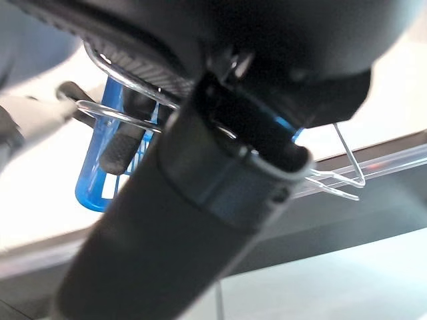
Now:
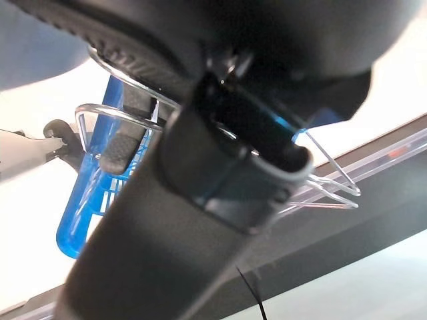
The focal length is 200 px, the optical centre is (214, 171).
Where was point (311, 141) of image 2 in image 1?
hidden
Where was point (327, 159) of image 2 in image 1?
hidden
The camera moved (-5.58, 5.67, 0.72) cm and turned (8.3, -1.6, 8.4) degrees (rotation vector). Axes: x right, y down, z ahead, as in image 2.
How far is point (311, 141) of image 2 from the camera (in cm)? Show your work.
Match in image 1: hidden, so can't triangulate
Depth ≈ 59.2 cm
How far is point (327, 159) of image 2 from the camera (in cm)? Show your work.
Match in image 1: hidden, so can't triangulate
Depth ≈ 61.7 cm
